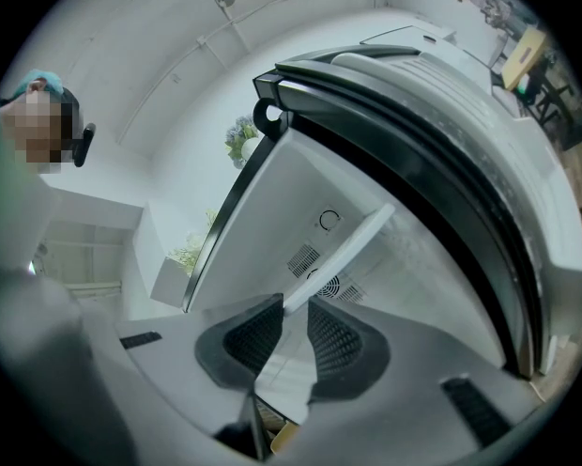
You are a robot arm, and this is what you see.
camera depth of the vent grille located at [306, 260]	33.7 cm
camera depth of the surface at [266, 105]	9.4 cm
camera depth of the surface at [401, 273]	25.4 cm
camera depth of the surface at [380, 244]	26.5 cm
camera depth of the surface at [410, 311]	25.1 cm
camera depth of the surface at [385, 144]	5.9 cm
